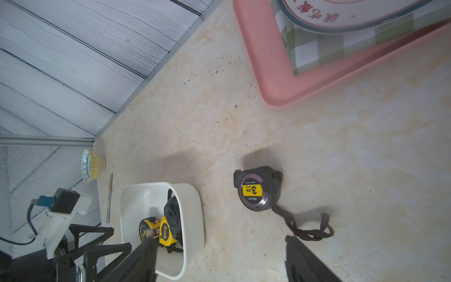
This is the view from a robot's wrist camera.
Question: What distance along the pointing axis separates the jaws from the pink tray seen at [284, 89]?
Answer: Approx. 18.3 cm.

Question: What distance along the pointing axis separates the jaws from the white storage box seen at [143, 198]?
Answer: Approx. 27.1 cm.

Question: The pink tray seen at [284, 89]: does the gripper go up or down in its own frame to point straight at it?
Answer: Up.

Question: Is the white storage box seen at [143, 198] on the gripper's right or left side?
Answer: Left.

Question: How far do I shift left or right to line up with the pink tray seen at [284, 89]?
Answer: 8.9 cm to the right.

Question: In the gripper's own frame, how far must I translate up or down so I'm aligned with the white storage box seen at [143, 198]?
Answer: 21.9 cm down.

